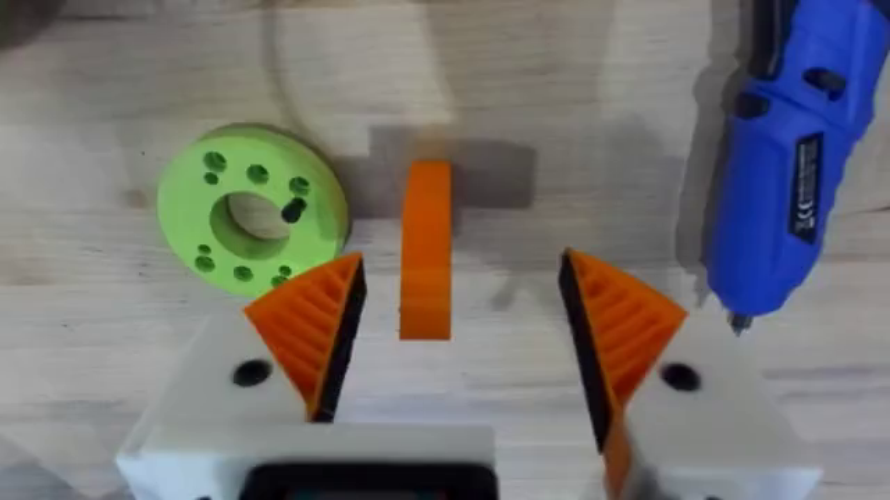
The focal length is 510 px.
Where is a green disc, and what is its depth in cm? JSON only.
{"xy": [245, 159], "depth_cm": 22.7}
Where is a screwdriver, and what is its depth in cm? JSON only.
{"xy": [804, 102], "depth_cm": 19.7}
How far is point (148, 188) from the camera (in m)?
0.256
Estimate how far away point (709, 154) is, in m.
0.248
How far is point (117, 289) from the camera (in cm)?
28.7
